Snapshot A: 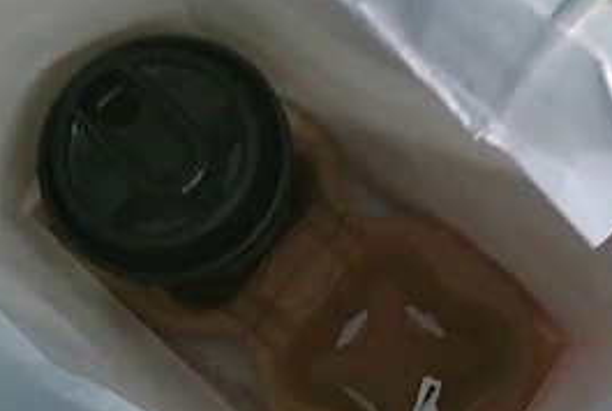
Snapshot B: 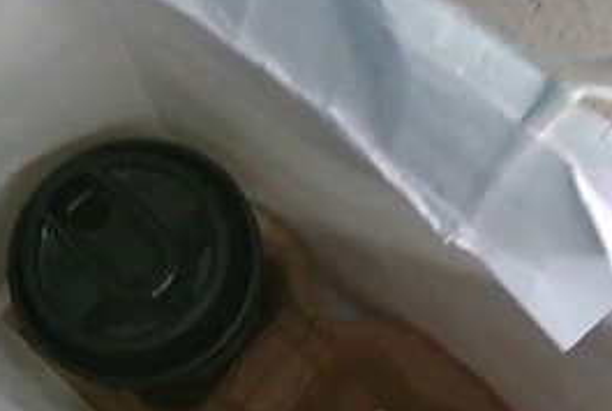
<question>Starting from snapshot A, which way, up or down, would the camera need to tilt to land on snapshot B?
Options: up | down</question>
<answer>up</answer>
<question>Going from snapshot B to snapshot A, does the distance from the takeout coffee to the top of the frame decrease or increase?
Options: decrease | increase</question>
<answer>decrease</answer>
